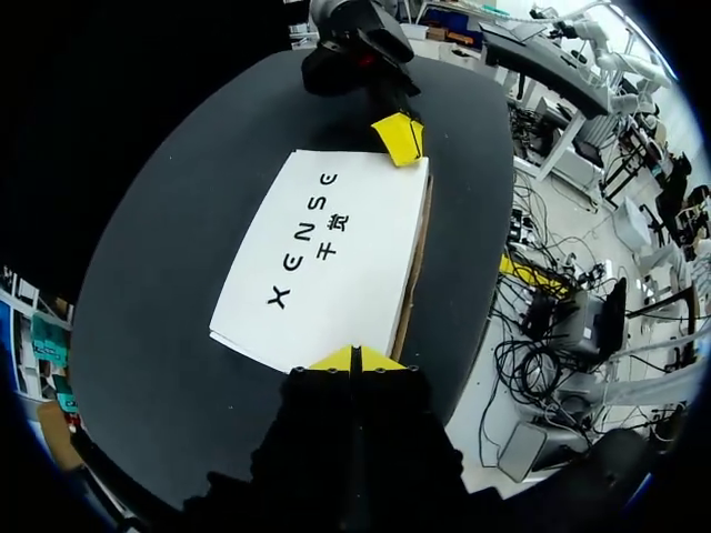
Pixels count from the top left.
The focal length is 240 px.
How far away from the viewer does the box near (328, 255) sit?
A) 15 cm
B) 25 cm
A)
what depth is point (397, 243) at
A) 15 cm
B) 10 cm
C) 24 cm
A)
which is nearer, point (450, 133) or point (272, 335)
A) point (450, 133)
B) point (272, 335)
B)
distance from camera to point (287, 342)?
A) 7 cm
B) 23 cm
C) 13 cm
C)
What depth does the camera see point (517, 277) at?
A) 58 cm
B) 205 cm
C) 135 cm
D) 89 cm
D)
